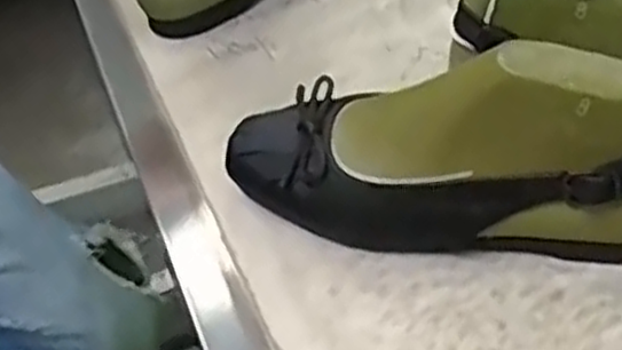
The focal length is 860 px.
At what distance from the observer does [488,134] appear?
421 mm

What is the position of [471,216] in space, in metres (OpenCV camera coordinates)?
(0.082, 0.021, 0.441)

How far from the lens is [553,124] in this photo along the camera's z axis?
0.409 m

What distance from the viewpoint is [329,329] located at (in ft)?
1.424

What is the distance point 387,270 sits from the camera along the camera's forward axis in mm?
452

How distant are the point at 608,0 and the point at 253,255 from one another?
234 millimetres

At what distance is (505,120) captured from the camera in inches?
16.33

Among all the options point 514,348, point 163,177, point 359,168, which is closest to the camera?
point 514,348

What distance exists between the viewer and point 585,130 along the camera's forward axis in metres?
0.407

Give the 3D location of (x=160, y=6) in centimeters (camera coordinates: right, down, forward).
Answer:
(-10.8, -12.1, 62.6)

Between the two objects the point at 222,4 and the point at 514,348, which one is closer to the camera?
the point at 514,348

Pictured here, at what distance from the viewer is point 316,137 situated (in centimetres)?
47.2

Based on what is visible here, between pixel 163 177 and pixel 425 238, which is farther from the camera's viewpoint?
pixel 163 177

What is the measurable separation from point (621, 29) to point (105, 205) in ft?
2.997

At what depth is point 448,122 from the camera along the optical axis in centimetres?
42.5

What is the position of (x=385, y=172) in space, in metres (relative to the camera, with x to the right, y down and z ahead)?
(0.038, -0.001, 0.445)

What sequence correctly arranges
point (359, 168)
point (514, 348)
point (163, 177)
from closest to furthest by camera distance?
point (514, 348)
point (359, 168)
point (163, 177)

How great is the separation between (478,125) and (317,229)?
0.104m

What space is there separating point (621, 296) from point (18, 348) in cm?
45.6

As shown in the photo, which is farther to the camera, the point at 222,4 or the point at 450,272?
the point at 222,4

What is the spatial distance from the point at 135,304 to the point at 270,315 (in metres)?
0.280

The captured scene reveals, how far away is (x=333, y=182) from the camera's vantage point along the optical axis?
454 millimetres

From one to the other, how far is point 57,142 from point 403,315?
1.419 metres
